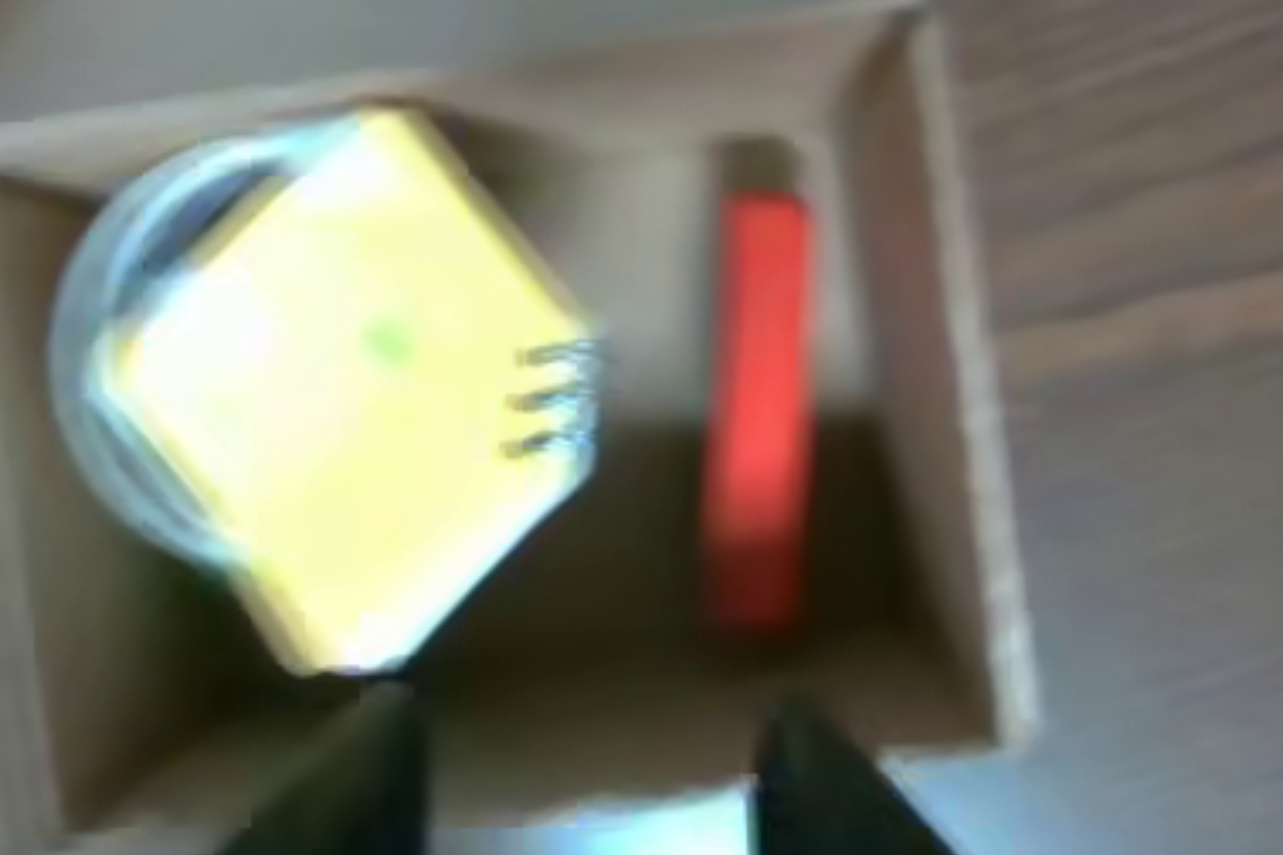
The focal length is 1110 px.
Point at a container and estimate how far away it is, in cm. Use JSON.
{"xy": [952, 388], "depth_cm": 21.4}
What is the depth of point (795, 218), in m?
0.267
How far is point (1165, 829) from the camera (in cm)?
28.9
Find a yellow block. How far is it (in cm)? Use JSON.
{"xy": [358, 371], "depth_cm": 21.2}
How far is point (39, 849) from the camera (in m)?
0.206
